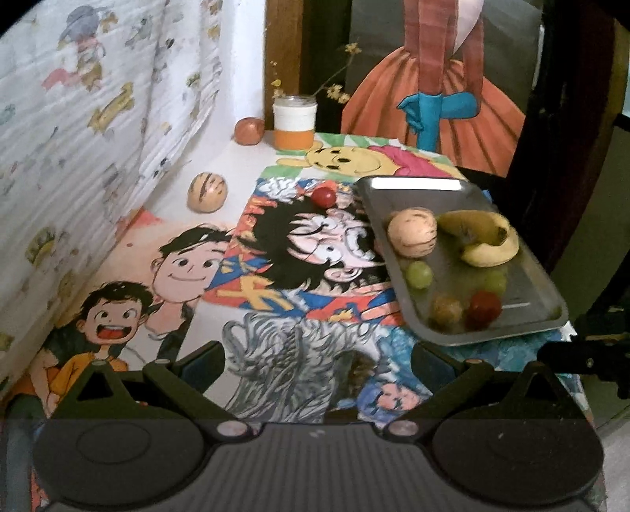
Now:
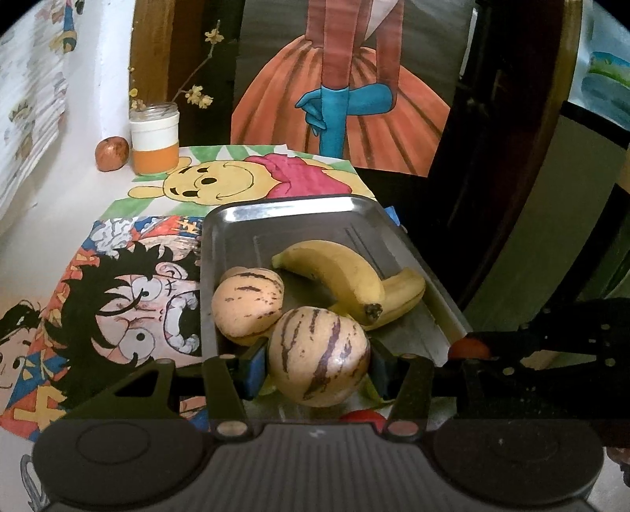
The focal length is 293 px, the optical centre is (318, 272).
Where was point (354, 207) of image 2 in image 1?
[461, 188]
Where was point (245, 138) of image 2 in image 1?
[353, 132]
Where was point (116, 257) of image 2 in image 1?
[290, 202]
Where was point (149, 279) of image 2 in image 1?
[324, 217]
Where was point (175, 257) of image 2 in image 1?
[340, 206]
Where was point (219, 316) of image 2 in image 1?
[400, 232]
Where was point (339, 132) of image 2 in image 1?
[433, 133]
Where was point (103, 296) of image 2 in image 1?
[289, 225]
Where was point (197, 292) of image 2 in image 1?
[366, 227]
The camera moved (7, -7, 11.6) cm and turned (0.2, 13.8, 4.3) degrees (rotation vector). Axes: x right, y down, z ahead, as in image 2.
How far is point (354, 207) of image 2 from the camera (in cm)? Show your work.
Match in image 1: (461, 188)
Lens distortion: too large to triangulate
Depth ≈ 35.2 cm
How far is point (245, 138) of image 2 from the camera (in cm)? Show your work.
Match in image 1: (353, 132)
Lens distortion: too large to triangulate
Depth ≈ 68.9 cm
